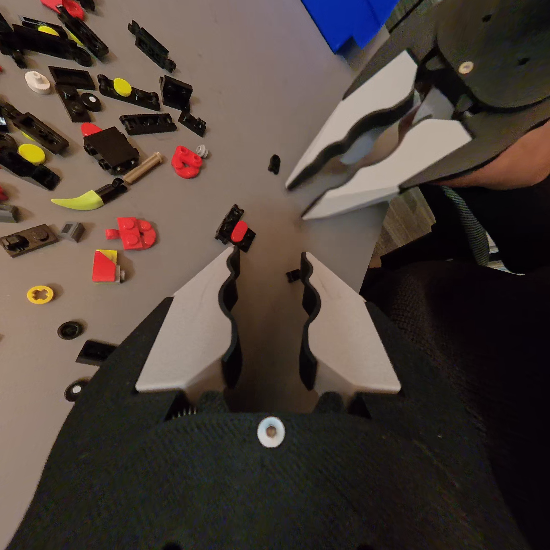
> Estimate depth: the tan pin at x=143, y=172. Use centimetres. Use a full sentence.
Along the camera's viewing axis, the tan pin at x=143, y=172 is 12.5 centimetres out.
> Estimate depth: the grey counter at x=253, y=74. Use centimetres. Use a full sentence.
Along the camera's viewing axis, the grey counter at x=253, y=74 is 19.1 centimetres out.
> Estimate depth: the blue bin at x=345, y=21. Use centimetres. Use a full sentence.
Along the camera's viewing axis, the blue bin at x=345, y=21 is 24.5 centimetres out.
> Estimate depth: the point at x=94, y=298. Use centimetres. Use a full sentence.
Along the camera's viewing axis, the point at x=94, y=298 is 10.7 centimetres out.
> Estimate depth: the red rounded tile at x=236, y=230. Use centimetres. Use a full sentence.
Along the camera's viewing axis, the red rounded tile at x=236, y=230 is 15.1 centimetres out.
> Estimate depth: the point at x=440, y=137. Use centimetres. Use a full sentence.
Along the camera's viewing axis, the point at x=440, y=137 is 13.1 centimetres out.
